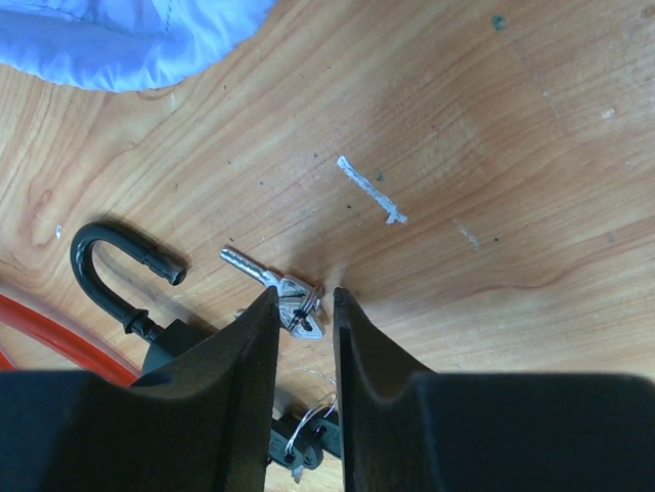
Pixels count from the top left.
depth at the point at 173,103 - 0.135 m
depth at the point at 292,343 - 0.176 m
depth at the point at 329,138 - 0.120 m
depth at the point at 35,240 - 0.213 m
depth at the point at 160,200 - 0.161 m
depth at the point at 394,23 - 0.098 m
